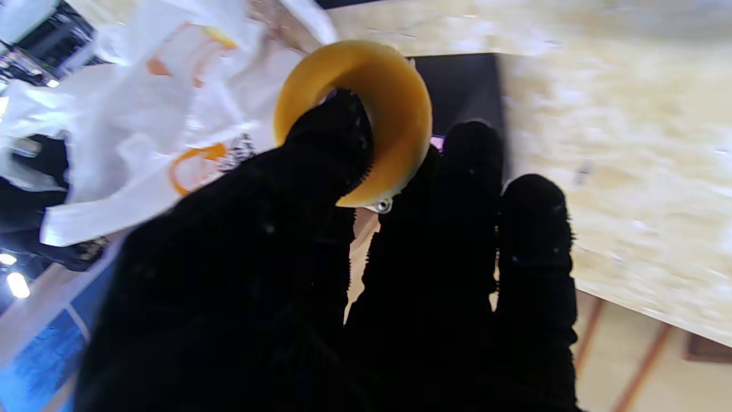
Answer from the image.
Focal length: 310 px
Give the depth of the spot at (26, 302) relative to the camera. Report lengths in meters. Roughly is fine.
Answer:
0.88 m.
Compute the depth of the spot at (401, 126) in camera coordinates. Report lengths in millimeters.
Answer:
106 mm.
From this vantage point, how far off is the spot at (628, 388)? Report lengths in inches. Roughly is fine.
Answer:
14 in.
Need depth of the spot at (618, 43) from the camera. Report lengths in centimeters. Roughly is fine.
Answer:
16 cm.
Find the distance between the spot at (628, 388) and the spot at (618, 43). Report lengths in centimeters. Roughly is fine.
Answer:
39 cm.
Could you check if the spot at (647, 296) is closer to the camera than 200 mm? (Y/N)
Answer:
N.
